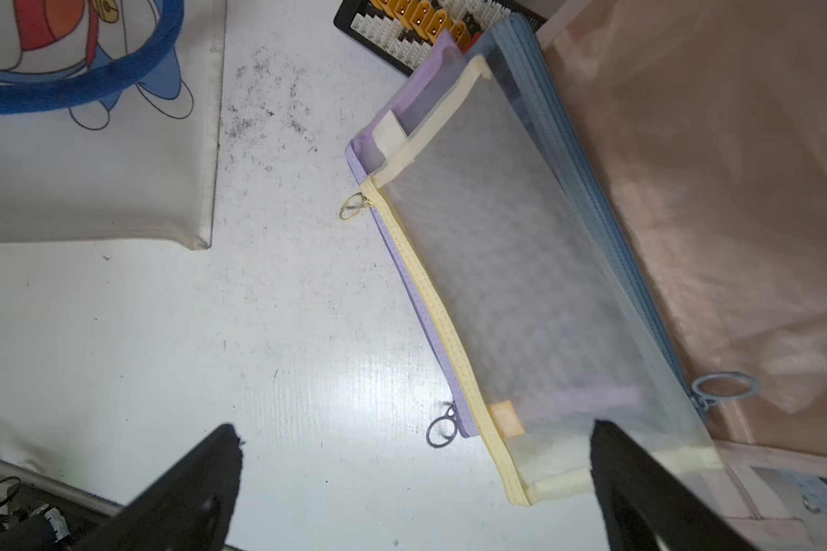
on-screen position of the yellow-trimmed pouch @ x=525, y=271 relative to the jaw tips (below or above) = above
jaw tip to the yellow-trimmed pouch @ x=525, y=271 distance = 5.5 inches
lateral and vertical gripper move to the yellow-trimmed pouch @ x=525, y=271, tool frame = 2.7 inches to the right, 0.8 inches down
